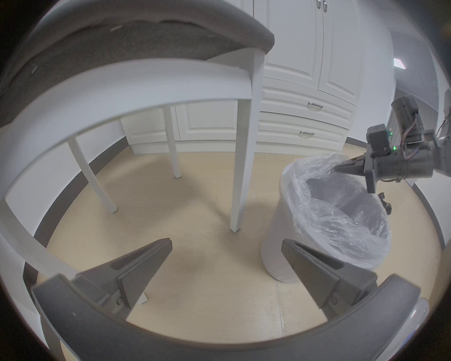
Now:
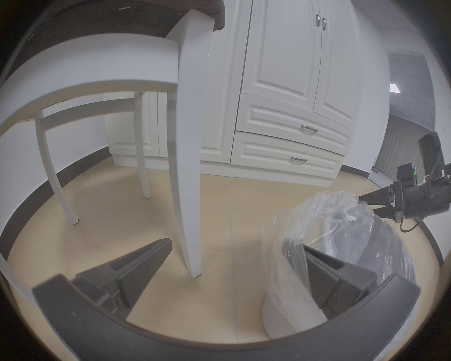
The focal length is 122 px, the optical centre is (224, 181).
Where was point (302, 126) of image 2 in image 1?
[309, 103]
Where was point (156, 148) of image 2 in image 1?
[176, 133]
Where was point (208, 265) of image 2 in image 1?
[244, 222]
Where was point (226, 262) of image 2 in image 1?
[256, 218]
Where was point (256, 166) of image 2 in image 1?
[269, 141]
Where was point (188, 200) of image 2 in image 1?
[248, 164]
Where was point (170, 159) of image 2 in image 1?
[239, 140]
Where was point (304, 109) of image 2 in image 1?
[310, 87]
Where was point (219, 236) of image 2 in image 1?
[248, 200]
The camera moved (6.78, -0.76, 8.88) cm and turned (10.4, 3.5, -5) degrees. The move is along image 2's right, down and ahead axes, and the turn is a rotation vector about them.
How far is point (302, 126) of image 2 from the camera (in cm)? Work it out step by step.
Match in image 1: (309, 103)
Lens distortion: too large to triangulate
Depth by eye ≈ 53.9 cm
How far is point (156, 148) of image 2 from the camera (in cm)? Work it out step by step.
Match in image 1: (176, 133)
Lens distortion: too large to triangulate
Depth by eye ≈ 61.1 cm
